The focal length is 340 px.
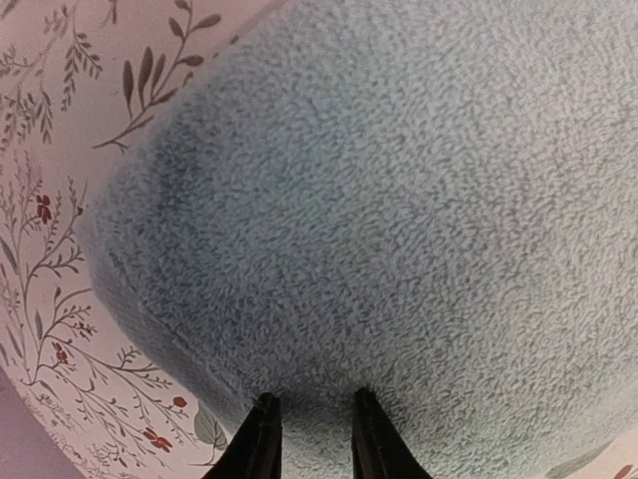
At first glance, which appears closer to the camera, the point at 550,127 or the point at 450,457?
the point at 550,127

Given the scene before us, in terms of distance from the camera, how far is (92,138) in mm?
97

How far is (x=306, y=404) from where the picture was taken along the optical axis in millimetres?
101

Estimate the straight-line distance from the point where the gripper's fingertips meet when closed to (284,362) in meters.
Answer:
0.017

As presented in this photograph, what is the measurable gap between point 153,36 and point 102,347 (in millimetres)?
131

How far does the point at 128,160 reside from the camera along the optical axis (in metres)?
0.094

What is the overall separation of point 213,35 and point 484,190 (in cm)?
7.7

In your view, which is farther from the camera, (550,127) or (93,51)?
(93,51)

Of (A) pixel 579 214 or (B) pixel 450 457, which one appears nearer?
(A) pixel 579 214

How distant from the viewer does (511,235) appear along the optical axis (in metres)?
0.069

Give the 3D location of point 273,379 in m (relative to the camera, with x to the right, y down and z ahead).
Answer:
(-0.014, 0.046, 0.102)

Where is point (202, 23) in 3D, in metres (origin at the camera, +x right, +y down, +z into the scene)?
(-0.030, -0.056, 0.075)

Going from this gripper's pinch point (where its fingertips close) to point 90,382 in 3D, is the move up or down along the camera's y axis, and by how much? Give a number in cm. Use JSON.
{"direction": "down", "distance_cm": 3.0}

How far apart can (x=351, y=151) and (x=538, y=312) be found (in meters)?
0.061

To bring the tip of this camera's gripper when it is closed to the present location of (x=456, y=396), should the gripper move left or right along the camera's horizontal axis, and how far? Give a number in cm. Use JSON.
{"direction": "right", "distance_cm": 4.0}

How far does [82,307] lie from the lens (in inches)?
4.96

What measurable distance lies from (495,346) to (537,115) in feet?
0.188

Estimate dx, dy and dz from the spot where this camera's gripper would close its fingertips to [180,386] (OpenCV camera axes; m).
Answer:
(-0.054, 0.008, 0.025)

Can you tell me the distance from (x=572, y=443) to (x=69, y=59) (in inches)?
8.81

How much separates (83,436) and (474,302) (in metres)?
0.278

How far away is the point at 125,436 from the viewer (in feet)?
0.508

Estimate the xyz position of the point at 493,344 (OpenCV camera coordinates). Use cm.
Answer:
(4.6, 2.8, 7.7)

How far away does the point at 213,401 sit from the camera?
0.115 meters

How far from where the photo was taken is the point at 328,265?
0.277ft

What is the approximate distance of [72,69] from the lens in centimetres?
9.2
